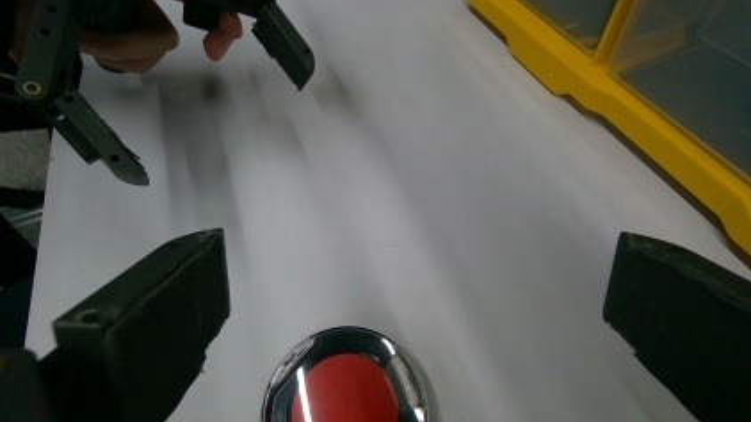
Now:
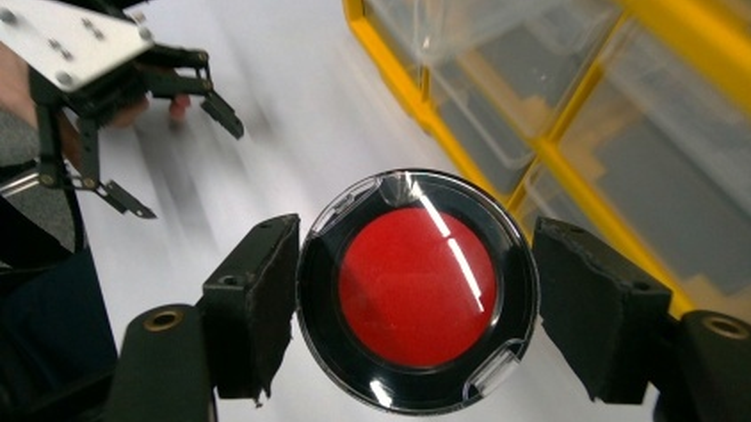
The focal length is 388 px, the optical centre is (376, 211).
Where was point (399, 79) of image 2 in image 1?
[548, 39]
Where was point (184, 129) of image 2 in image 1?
[223, 94]
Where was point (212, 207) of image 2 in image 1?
[244, 195]
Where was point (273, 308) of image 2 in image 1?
on the gripper
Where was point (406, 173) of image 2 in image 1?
moved
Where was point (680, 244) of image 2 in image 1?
out of view
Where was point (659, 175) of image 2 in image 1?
out of view
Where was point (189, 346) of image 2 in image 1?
on the gripper
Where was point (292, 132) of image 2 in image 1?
[377, 107]
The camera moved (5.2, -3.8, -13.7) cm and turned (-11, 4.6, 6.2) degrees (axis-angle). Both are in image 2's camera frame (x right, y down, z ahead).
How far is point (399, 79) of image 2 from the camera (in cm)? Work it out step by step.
In image 1: (548, 39)
Lens distortion: small
Corrected for the turn = (548, 39) rotated by (11, -4.6, -6.2) degrees = (504, -70)
Disparity in y = -70 - 79 = -149 px
Pixels from centre = -70 - 211 = -281 px
Depth = (focal length * move down - pixels from centre * move ahead) / disparity = (388 * (-3.8) - (-281) * (-13.7)) / (-149) = (-1474.4 - 3849.7) / (-149) = -5324.1 / (-149) = 35.7 cm
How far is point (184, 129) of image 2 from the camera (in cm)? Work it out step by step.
In image 1: (223, 94)
Lens distortion: small
Corrected for the turn = (223, 94) rotated by (11, -4.6, -6.2) degrees = (154, 22)
Disparity in y = 22 - 129 = -107 px
Pixels from centre = 22 - 211 = -189 px
Depth = (focal length * move down - pixels from centre * move ahead) / disparity = (388 * (-3.8) - (-189) * (-13.7)) / (-107) = (-1474.4 - 2589.3) / (-107) = -4063.7 / (-107) = 38.0 cm
